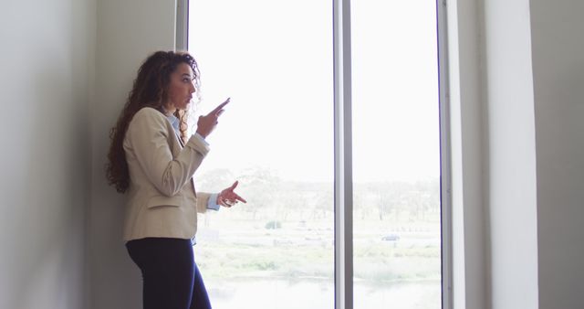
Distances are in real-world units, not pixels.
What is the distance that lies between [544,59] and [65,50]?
75.4 inches

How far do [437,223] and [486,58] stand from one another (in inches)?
34.1

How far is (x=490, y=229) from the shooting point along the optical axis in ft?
6.91

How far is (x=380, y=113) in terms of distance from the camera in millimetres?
2244

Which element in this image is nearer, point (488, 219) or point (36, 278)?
point (36, 278)

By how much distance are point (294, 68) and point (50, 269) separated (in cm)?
136

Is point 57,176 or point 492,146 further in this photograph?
point 492,146

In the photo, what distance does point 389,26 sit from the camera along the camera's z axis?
2.28 metres

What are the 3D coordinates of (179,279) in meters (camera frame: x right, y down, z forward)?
(-0.37, 0.41, 1.42)

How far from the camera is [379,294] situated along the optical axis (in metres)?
2.19

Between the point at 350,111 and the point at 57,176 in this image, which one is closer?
the point at 57,176

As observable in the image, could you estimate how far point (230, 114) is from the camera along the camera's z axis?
6.88ft

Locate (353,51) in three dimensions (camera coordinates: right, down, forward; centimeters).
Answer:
(31, -52, 221)

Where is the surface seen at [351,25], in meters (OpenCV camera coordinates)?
(0.31, -0.66, 2.22)

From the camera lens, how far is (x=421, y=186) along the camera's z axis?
2.24m

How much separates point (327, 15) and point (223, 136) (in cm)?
82

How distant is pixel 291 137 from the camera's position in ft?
7.06

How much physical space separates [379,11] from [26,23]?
163 centimetres

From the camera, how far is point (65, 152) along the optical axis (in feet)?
5.06

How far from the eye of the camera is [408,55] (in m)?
2.28

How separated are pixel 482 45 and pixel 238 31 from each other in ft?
4.02
